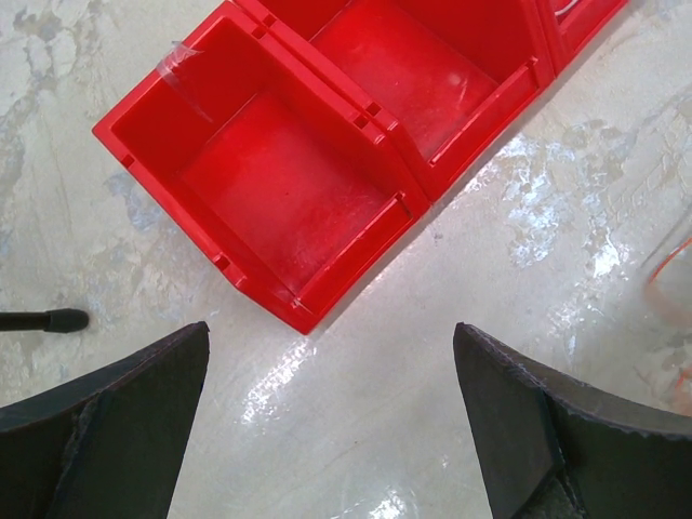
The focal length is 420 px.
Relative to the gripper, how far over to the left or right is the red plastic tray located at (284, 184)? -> 0.042 m left, roughly.
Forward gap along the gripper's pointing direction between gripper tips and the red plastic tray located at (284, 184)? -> 0.177 m more.
